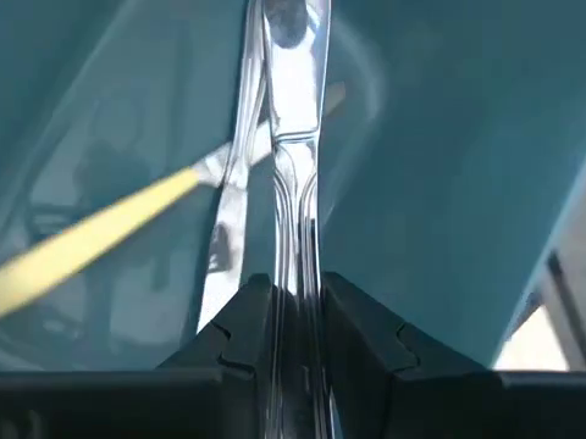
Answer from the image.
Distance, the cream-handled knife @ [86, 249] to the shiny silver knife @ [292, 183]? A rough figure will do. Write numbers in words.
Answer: Thirteen centimetres
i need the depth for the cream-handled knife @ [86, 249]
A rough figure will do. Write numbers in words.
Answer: Eighteen centimetres
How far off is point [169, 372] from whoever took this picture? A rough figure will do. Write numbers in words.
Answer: Three centimetres
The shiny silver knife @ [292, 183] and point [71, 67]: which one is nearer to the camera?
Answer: The shiny silver knife @ [292, 183]
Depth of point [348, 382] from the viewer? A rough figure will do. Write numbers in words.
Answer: Eight centimetres
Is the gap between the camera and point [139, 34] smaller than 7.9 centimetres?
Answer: No
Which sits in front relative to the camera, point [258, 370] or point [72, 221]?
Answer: Point [258, 370]
